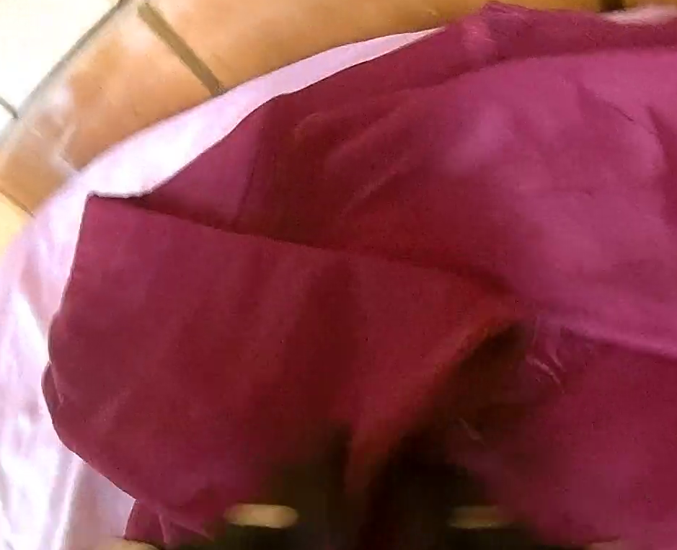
- Between the pink sheet located at (4, 419) and the magenta garment located at (617, 217), which is nearer the lens?
- the magenta garment
- Between the point at (160, 393) and the point at (302, 346), which is nearer the lens?
- the point at (302, 346)
- Between the point at (655, 439) and the point at (497, 164), which is nearer the lens?
- the point at (655, 439)
- Between the point at (262, 426) and the point at (245, 267), which is nearer the lens?
- the point at (262, 426)
- Distance of the point at (265, 174) from the lens?
- 8.8 inches
- Find the real distance, not the image one, between the magenta garment located at (617, 217) and the pink sheet located at (4, 419).
- 19.6 inches
